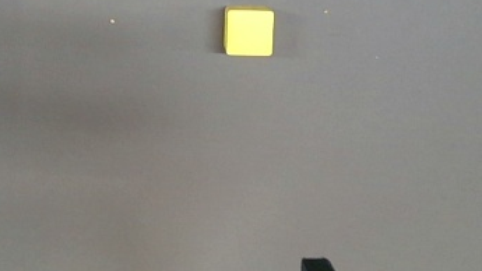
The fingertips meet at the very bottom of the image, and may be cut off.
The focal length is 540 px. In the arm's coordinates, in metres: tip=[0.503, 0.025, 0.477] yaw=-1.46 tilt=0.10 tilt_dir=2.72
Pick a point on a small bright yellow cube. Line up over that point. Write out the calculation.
Small bright yellow cube: pixel (247, 23)
Spot straight below the gripper: (186, 40)
Offset right in the picture ≈ 0.068 m
Offset up in the picture ≈ 0.025 m
Picture right, in the arm's axes = (cos(yaw), sin(yaw)) = (cos(-1.46), sin(-1.46)) = (0.111, -0.994)
Picture up, in the arm's axes = (-sin(yaw), cos(yaw)) = (0.994, 0.111)
Move = offset right * picture right + offset up * picture up = 0.068 * (0.111, -0.994) + 0.025 * (0.994, 0.111) = (0.032, -0.065) m
New position = tip + move = (0.503, 0.025) + (0.032, -0.065) = (0.535, -0.040) m
Length of the move = sqrt(0.032^2 + (-0.065)^2) = 0.072 m
Already lined up (within 0.02 m)? 0.072 >= 0.02, so no
